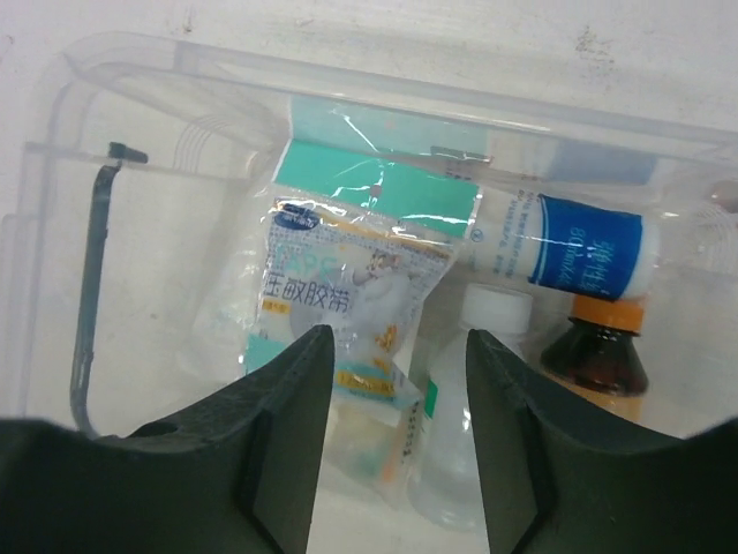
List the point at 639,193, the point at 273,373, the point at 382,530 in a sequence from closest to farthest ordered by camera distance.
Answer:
the point at 273,373
the point at 639,193
the point at 382,530

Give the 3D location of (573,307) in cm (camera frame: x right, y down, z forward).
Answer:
(8.7, 1.3, 20.7)

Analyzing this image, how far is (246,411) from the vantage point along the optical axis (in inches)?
3.31

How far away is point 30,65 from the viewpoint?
27.0 centimetres

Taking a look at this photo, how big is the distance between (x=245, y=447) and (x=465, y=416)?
0.149 m

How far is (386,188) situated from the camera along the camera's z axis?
186 mm

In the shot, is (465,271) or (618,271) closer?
(618,271)

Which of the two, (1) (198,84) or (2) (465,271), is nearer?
(1) (198,84)

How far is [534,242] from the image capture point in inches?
6.84

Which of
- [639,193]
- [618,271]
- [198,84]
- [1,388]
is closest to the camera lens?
[198,84]

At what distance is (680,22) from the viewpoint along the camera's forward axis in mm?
210

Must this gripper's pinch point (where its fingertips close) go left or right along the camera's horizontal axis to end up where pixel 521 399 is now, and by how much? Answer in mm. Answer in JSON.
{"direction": "right", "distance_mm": 18}

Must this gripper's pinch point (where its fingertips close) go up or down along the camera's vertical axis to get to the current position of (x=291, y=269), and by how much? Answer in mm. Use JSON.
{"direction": "up", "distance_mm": 21}

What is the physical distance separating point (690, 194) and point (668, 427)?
117 millimetres

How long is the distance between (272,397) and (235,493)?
25 mm

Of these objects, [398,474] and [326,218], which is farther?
[398,474]

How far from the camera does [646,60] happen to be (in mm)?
214

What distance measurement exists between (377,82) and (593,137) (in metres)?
0.133

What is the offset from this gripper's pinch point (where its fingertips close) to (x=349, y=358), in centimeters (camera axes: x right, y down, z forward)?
(-1.5, 1.0, 2.4)

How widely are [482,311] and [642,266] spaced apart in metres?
0.064

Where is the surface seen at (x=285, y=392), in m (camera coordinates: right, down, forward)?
(-0.015, 0.021, 0.094)

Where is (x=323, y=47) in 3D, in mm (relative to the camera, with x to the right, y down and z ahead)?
(-21, -110, 241)

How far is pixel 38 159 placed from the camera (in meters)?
0.274

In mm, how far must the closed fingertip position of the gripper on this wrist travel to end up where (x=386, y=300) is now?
27

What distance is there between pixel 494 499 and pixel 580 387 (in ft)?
0.345

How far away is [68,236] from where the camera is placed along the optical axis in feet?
0.902

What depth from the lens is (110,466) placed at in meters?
0.044
